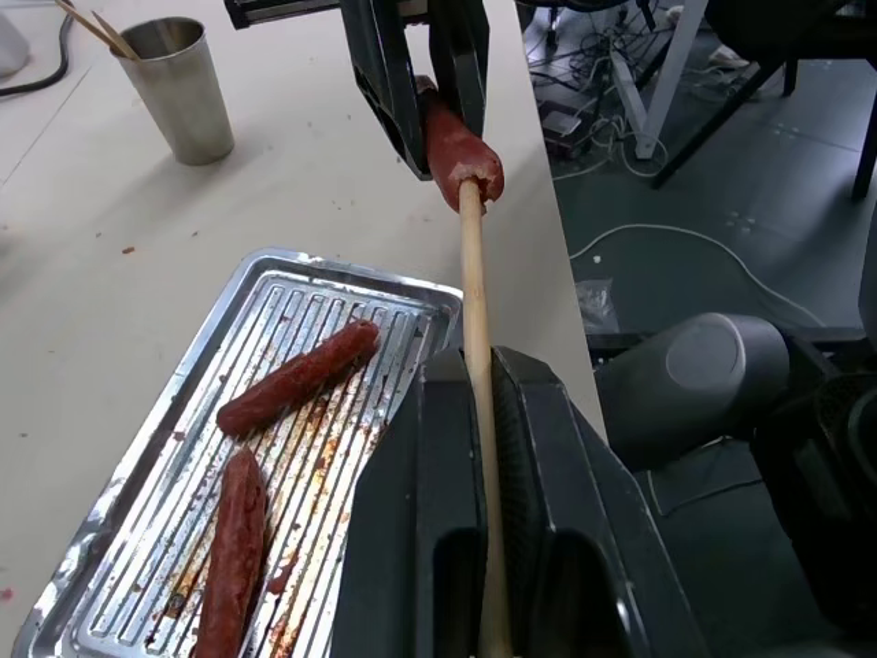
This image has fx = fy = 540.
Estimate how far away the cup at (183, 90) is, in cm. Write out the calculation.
True size ~ 5.1 cm
Edge pixels: (142, 102), (216, 81)
Apparent size = sqrt((216 - 142)**2 + (102 - 81)**2) = 77 px
Distance from the camera = focal length * true size / apparent size = 540 * 5.1 / 77 = 35.8 cm
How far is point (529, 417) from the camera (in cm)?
6.9
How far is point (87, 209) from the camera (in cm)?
39.3
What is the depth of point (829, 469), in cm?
31.1
